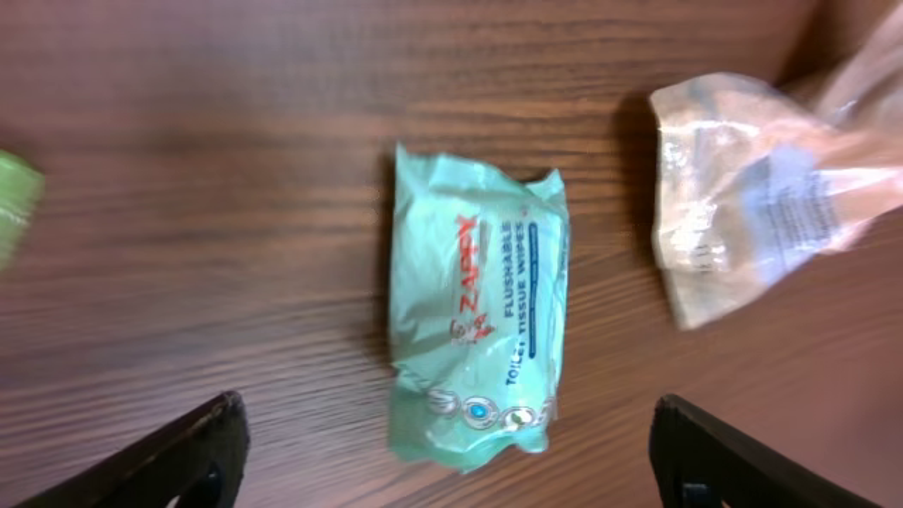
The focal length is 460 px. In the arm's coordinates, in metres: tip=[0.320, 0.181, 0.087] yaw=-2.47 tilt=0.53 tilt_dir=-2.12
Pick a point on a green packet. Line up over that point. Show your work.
Green packet: pixel (477, 297)
Going straight down, the gripper lands at: (330, 288)
Offset right in the picture ~ 0.042 m
Offset up in the picture ~ 0.003 m
Picture right, in the arm's axes = (cos(yaw), sin(yaw)) = (cos(-2.47), sin(-2.47)) = (-0.783, -0.622)
Picture up, in the arm's axes = (-sin(yaw), cos(yaw)) = (0.622, -0.783)
Move = offset right * picture right + offset up * picture up = 0.042 * (-0.783, -0.622) + 0.003 * (0.622, -0.783) = (-0.031, -0.028) m
New position = tip + move = (0.320, 0.181) + (-0.031, -0.028) = (0.289, 0.153) m
Length of the move = sqrt((-0.031)**2 + (-0.028)**2) = 0.042 m
Lined up before moving (within 0.02 m)? 0.042 >= 0.02, so no
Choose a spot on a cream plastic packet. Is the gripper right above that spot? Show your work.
Cream plastic packet: pixel (782, 175)
Going straight down, the gripper lands at: (330, 288)
Offset right in the picture ~ 0.197 m
Offset up in the picture ~ 0.040 m
Picture right, in the arm's axes = (cos(yaw), sin(yaw)) = (cos(-2.47), sin(-2.47)) = (-0.783, -0.622)
Picture up, in the arm's axes = (-sin(yaw), cos(yaw)) = (0.622, -0.783)
Move = offset right * picture right + offset up * picture up = 0.197 * (-0.783, -0.622) + 0.040 * (0.622, -0.783) = (-0.129, -0.154) m
New position = tip + move = (0.320, 0.181) + (-0.129, -0.154) = (0.191, 0.027) m
Length of the move = sqrt((-0.129)**2 + (-0.154)**2) = 0.201 m
Lined up (within 0.02 m)? 0.201 >= 0.02, so no
